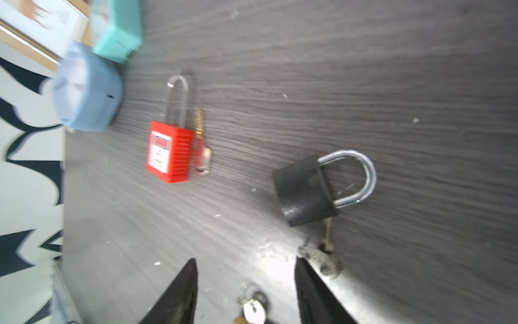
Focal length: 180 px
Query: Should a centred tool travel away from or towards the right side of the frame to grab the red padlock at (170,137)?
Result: away from
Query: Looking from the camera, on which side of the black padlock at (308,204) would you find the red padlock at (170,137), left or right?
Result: left
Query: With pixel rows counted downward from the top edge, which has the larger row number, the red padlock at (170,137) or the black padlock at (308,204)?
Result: the black padlock
